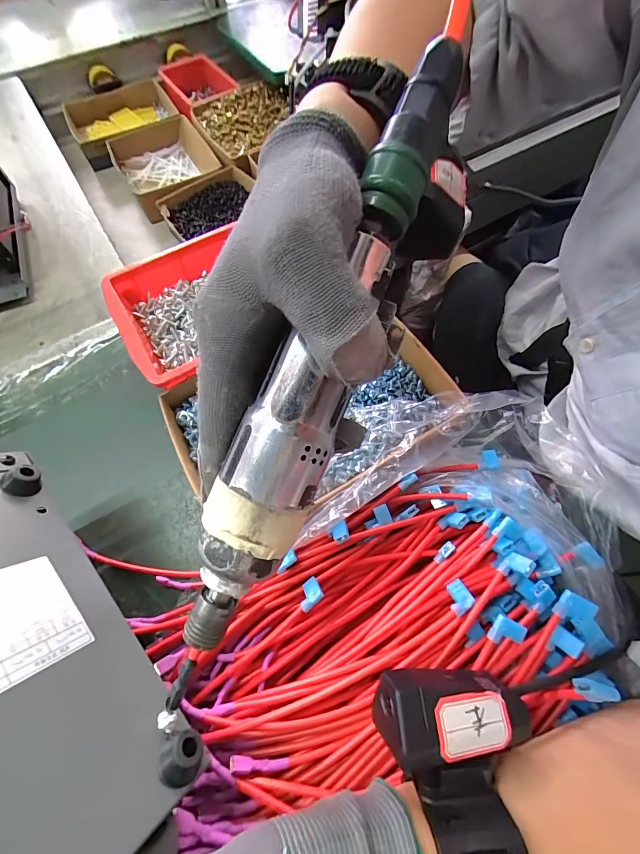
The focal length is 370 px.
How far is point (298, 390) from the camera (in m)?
0.138
